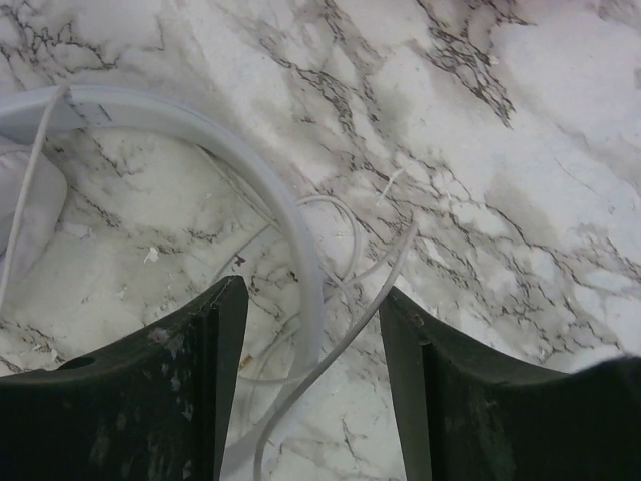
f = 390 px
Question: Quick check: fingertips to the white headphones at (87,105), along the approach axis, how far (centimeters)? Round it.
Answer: Roughly 8 cm.

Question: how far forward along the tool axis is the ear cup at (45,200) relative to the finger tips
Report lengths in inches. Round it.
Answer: Estimated 2 in.

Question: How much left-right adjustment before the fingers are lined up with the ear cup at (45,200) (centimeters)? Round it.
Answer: Looks like 13 cm left.

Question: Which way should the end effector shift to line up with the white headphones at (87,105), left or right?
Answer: Going by the photo, left.

